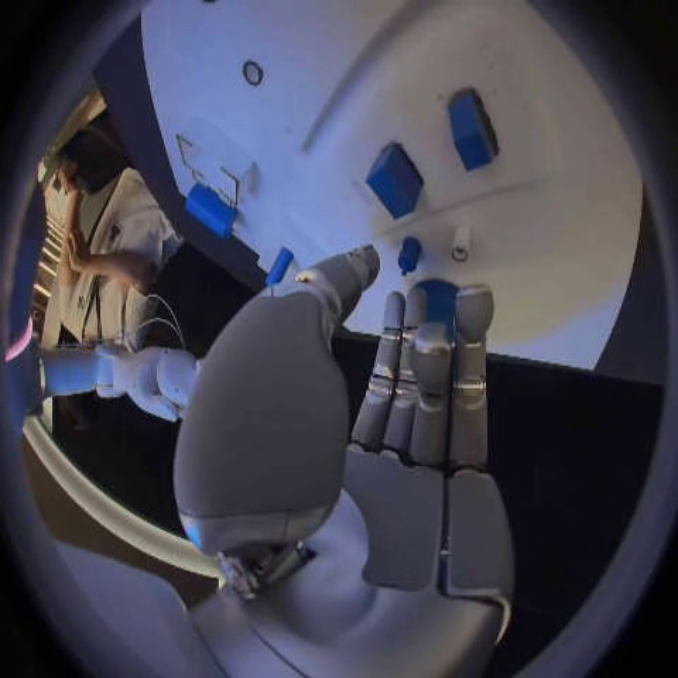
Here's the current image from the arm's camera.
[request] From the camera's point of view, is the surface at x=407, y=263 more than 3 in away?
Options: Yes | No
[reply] Yes
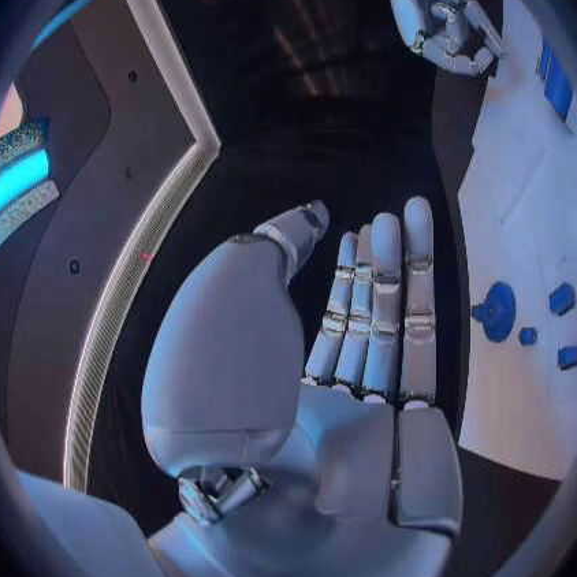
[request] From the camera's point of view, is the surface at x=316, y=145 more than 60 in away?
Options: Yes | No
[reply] No
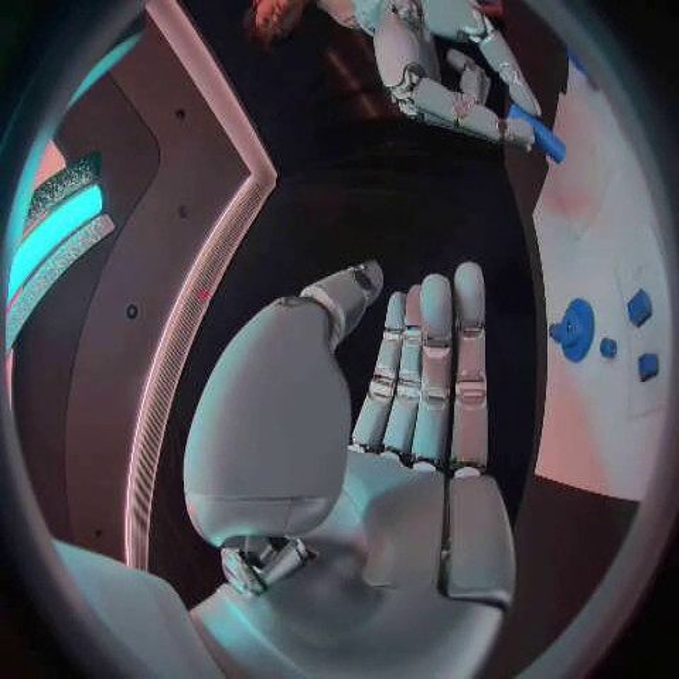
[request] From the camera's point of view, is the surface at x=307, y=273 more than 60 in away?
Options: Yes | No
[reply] No
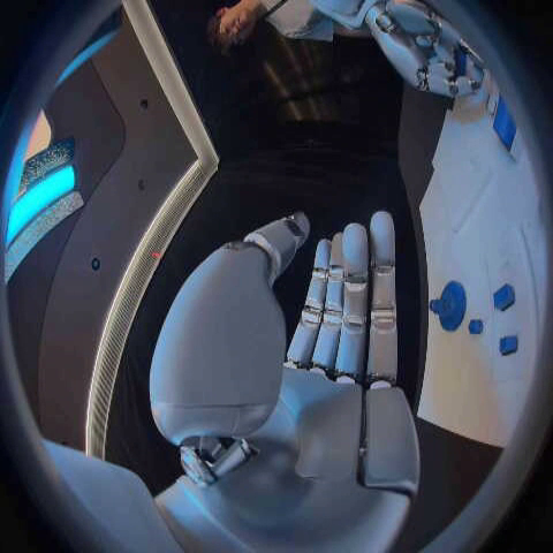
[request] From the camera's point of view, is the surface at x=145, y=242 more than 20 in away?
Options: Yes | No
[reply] Yes
